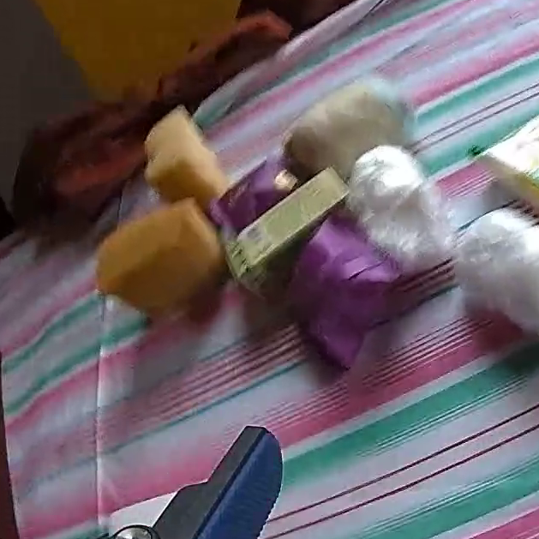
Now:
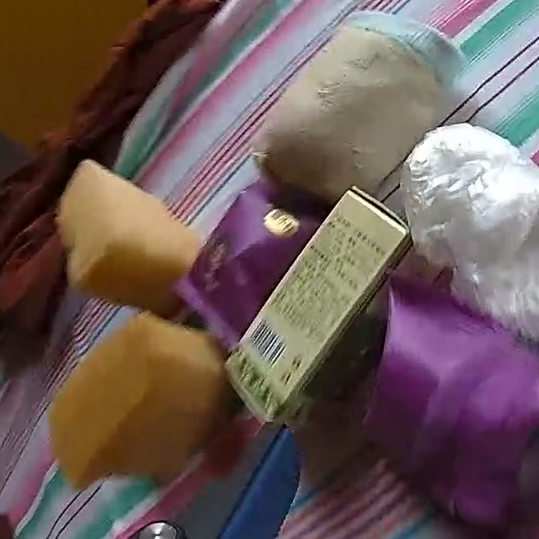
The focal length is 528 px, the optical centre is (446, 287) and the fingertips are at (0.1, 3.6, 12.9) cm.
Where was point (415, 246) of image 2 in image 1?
[346, 202]
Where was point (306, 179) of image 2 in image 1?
[306, 159]
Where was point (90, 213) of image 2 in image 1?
[172, 138]
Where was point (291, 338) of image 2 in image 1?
[267, 236]
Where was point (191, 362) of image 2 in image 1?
[206, 239]
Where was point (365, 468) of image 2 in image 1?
[281, 328]
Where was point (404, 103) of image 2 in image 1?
[371, 131]
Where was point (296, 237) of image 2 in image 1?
[292, 188]
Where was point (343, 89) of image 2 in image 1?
[340, 115]
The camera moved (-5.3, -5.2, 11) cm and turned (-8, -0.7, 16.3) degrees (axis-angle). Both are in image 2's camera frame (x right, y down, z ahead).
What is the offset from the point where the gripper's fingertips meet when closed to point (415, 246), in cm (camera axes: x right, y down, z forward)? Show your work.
In image 1: (346, 202)
Lens distortion: small
Without the rotation = (346, 202) rotated by (8, 0.7, -16.3) degrees = (319, 157)
Disparity in x = 319 − 415 = -96 px
Pixels from centre = 319 − 446 = -127 px
Depth = (focal length × move right − pixels from centre × move ahead) / disparity = (528 × (-5.3) − (-127) × 11) / (-96) = (-2798.4 − (-1397)) / (-96) = -1401.4 / (-96) = 14.6 cm
Right of the camera = (x − centre x) × depth / focal length = (415 − 446) × 14.6 / 528 = -0.9 cm
Down from the camera = (y − centre y) × depth / focal length = (246 − 287) × 14.6 / 528 = -1.1 cm
From the fingertips = (right, down, depth) − fingertips = (-0.9, -1.1, 14.6) − (0.1, 3.6, 12.9) = (-1.0, -4.7, 1.7) cm
Between the fingers? no
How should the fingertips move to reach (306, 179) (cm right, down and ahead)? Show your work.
In image 1: (306, 159)
Lens distortion: small
Without the rotation = (306, 159) rotated by (8, 0.7, -16.3) degrees = (265, 125)
Disparity in y = 125 − 179 = -54 px
Pixels from centre = 125 − 287 = -162 px
Depth = (focal length × move down − pixels from centre × move ahead) / disparity = (528 × (-5.2) − (-162) × 11) / (-54) = (-2745.6 − (-1782)) / (-54) = -963.6 / (-54) = 17.8 cm
Right of the camera ≈ -4.9 cm
Down from the camera ≈ -3.8 cm
From the fingertips = (right, down, depth) − fingertips = (-4.9, -3.8, 17.8) − (0.1, 3.6, 12.9) = (-5.0, -7.4, 4.9) cm
Between the fingers? no
